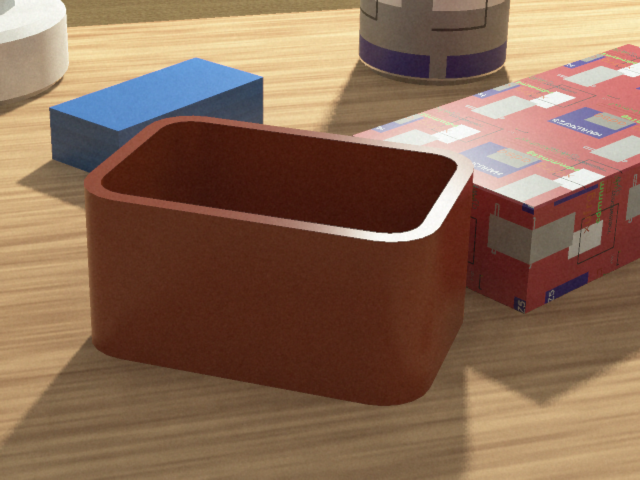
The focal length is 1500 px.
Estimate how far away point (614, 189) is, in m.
0.529
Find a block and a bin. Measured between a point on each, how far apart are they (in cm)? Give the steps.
Block: pixel (147, 102), depth: about 63.3 cm
Bin: pixel (280, 270), depth: about 45.1 cm
Offset in the image plane: about 9.0 cm
Depth offset = 63.3 - 45.1 = 18.2 cm
Distance = sqrt(offset in the image plane^2 + depth offset^2) = sqrt(9.0^2 + 18.2^2) = 20.3 cm
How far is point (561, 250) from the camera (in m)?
0.518
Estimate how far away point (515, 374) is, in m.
0.479
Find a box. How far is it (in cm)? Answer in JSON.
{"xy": [545, 175], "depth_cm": 52.4}
